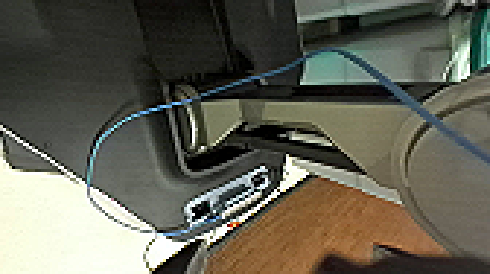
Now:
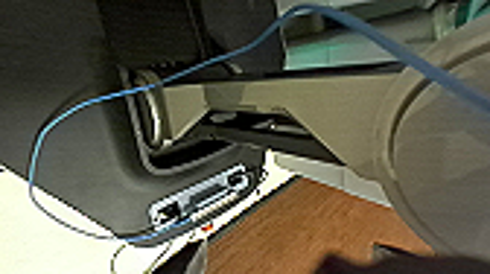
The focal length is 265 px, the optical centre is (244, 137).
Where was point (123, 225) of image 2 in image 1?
[163, 221]
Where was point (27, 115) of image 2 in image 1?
[86, 126]
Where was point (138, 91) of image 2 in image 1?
[179, 105]
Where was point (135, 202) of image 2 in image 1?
[171, 201]
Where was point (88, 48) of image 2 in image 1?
[134, 66]
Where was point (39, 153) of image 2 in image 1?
[95, 158]
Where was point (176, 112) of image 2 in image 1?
[213, 123]
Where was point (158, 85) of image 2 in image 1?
[197, 100]
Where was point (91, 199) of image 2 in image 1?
[137, 198]
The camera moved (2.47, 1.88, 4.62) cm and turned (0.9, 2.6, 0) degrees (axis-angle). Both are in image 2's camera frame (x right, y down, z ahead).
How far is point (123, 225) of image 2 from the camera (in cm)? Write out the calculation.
Match in image 1: (163, 221)
Lens distortion: small
Without the rotation = (163, 221) rotated by (-0.9, -2.6, 0) degrees = (149, 227)
Disparity in x = 149 - 123 = 26 px
Pixels from centre = 149 - 244 = -95 px
Depth = (focal length * move right - pixels from centre * move ahead) / disparity = (265 * 2.47 - (-95) * 4.62) / 26 = (654.55 - (-438.9)) / 26 = 1093.45 / 26 = 42.1 cm
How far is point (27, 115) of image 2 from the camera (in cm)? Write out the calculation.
Match in image 1: (86, 126)
Lens distortion: small
Without the rotation = (86, 126) rotated by (-0.9, -2.6, 0) degrees = (69, 130)
Disparity in x = 69 - 27 = 42 px
Pixels from centre = 69 - 244 = -175 px
Depth = (focal length * move right - pixels from centre * move ahead) / disparity = (265 * 2.47 - (-175) * 4.62) / 42 = (654.55 - (-808.5)) / 42 = 1463.05 / 42 = 34.8 cm
